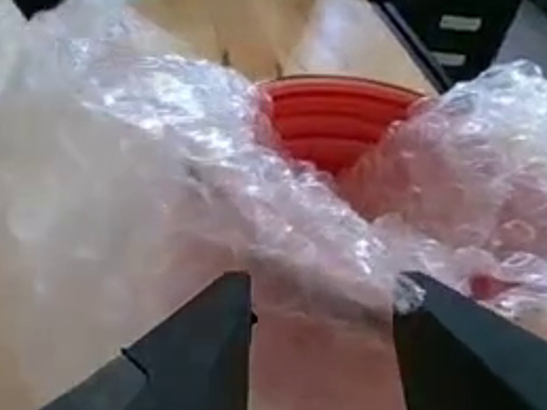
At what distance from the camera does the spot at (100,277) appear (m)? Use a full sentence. The spot at (100,277) lies at roughly 0.145 m from the camera.
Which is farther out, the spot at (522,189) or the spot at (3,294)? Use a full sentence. Between the spot at (522,189) and the spot at (3,294), the more distant from the lens is the spot at (3,294).
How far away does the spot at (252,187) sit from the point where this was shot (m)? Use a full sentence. The range from the camera to the spot at (252,187) is 0.123 m.
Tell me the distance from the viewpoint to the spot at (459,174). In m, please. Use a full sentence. The depth of the spot at (459,174) is 0.160 m.
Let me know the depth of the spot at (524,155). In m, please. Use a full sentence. In this image, the depth of the spot at (524,155) is roughly 0.156 m.
